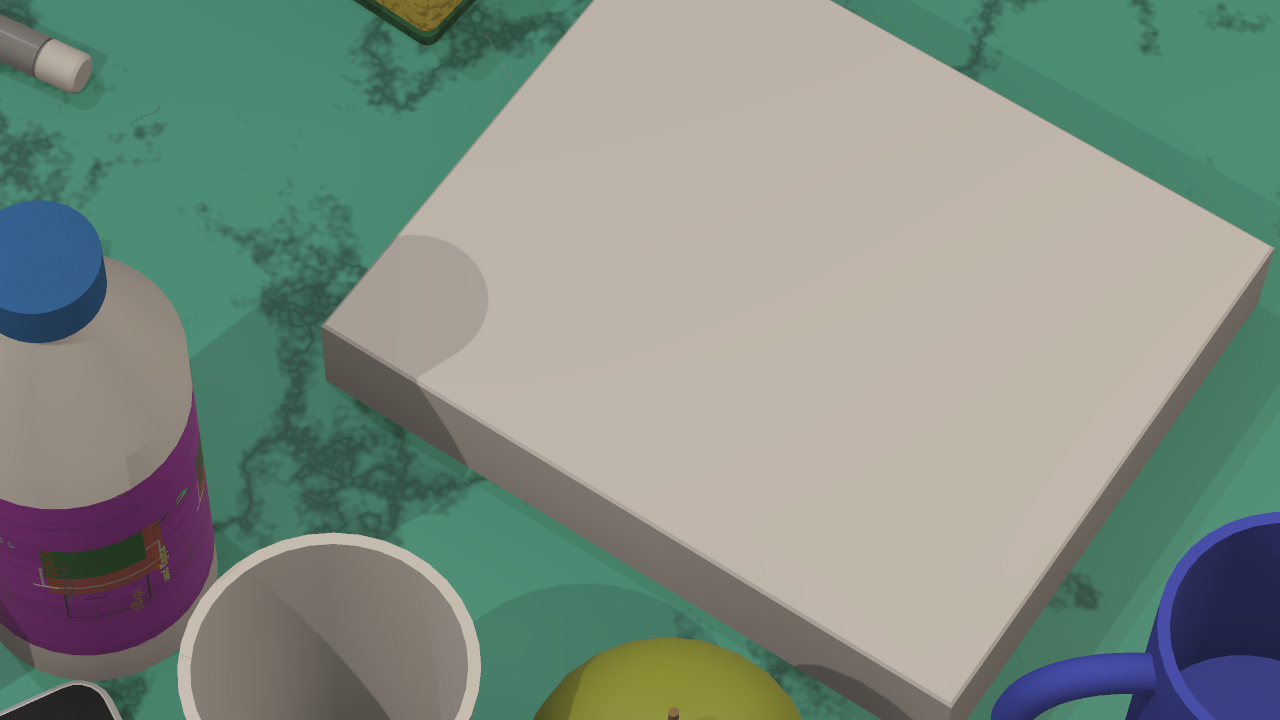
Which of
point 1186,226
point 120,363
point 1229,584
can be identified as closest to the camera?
point 120,363

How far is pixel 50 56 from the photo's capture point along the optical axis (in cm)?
112.9

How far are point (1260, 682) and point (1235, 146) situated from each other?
165 millimetres

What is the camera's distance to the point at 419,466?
1.081m

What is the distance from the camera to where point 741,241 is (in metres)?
1.083

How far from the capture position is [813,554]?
3.404 feet

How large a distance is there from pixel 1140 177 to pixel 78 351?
308mm

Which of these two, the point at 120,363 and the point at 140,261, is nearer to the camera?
the point at 120,363

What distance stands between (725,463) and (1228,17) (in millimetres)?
218

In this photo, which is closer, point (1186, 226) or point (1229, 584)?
point (1229, 584)

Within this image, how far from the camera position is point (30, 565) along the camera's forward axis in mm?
995

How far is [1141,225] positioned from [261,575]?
0.869 feet

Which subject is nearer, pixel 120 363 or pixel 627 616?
pixel 120 363

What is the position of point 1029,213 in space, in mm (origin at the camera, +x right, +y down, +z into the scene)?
(103, -39, 1090)

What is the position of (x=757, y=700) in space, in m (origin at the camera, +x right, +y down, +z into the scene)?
(0.028, 0.081, 0.982)

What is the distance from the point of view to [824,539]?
40.94 inches

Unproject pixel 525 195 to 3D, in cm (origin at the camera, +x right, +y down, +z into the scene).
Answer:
(-3.0, -4.3, 108.9)

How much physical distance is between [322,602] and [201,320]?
0.453 feet

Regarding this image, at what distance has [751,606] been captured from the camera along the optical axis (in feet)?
3.419

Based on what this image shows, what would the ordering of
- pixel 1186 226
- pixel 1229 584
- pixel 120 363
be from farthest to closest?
1. pixel 1186 226
2. pixel 1229 584
3. pixel 120 363

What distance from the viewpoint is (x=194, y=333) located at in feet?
3.609

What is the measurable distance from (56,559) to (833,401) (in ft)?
0.674

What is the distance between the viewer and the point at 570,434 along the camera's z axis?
3.455ft
